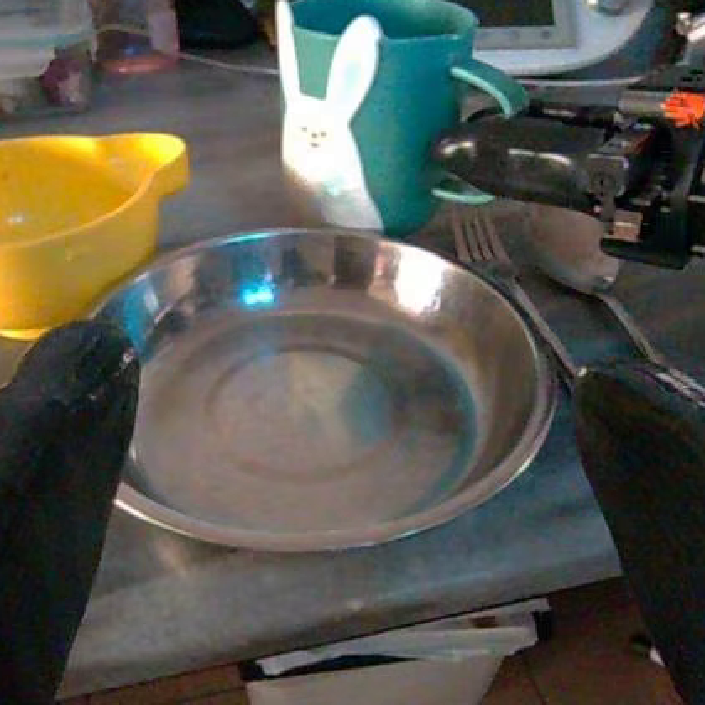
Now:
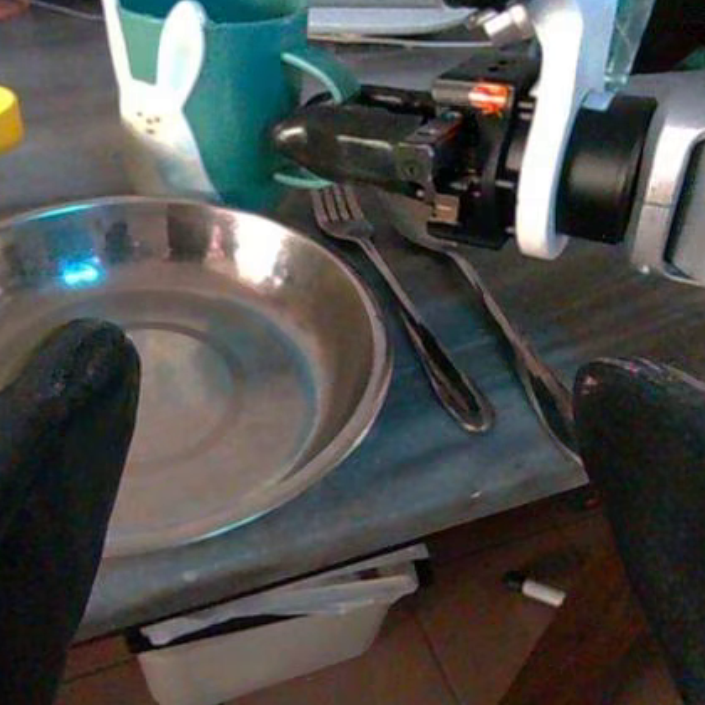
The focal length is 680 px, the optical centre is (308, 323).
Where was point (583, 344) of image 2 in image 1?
out of view
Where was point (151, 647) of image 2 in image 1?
[263, 676]
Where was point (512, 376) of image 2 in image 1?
hidden
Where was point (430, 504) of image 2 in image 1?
[593, 549]
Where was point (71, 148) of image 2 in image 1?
[222, 190]
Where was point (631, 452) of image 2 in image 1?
on the gripper
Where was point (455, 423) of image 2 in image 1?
hidden
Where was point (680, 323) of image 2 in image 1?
out of view
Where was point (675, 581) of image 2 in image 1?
on the gripper
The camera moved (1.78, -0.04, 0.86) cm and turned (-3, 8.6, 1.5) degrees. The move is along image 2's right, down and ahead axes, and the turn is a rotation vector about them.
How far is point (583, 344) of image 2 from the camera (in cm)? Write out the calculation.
Same point in image 1: out of view, so can't triangulate
Depth ≈ 25.6 cm
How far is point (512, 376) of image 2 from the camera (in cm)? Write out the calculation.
Same point in image 1: hidden, so can't triangulate
Depth ≈ 24.0 cm
